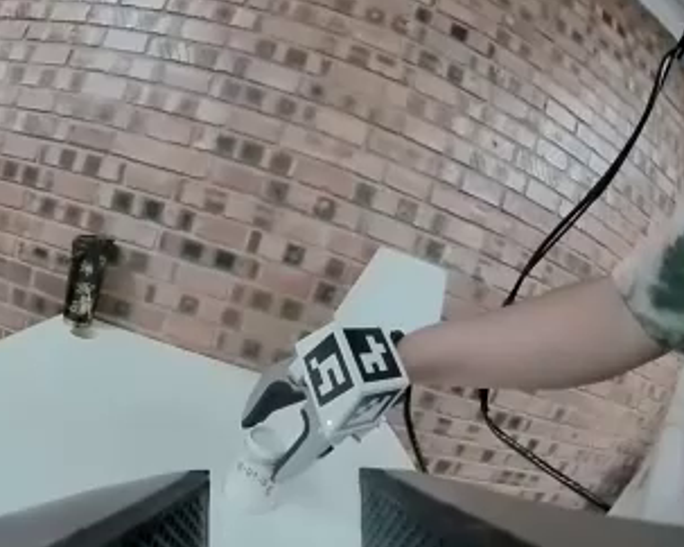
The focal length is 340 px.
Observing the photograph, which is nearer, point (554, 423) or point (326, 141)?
point (326, 141)

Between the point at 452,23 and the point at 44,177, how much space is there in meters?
1.106

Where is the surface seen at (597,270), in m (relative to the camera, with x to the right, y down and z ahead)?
(0.800, -0.028, 0.979)

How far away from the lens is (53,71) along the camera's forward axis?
0.615 m

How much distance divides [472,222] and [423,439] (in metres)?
0.605

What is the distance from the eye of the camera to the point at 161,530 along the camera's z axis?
56 millimetres

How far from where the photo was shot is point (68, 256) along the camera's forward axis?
0.666m

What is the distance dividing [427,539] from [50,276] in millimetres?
945

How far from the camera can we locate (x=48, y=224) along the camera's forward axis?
25.50 inches

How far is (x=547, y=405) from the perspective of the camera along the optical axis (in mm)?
993

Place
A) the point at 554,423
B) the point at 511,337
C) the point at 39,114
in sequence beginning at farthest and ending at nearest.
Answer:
the point at 554,423
the point at 39,114
the point at 511,337

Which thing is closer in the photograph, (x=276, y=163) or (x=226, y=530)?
(x=226, y=530)

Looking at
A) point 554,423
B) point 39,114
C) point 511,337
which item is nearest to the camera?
point 511,337

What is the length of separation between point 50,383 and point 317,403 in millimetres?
444

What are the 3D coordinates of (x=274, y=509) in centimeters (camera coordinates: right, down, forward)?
(-7.9, 30.5, 37.2)

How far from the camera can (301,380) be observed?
1.122 feet

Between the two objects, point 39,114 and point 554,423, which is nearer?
point 39,114

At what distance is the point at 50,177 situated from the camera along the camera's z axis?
640 millimetres

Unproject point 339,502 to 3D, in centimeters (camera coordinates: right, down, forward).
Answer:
(0.6, 33.2, 43.3)

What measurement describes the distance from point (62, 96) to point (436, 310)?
1.010 m

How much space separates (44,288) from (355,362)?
838mm

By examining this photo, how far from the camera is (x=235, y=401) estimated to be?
0.613 m

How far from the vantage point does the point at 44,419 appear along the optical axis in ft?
1.054
